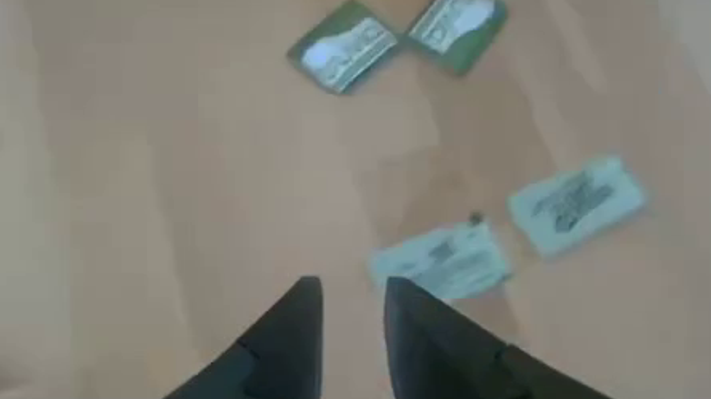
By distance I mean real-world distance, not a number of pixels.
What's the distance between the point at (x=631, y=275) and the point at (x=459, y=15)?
approximately 155 millimetres
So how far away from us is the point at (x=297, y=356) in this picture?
approximately 72 millimetres
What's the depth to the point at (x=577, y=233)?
approximately 254 millimetres
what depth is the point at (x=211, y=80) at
approximately 263 millimetres
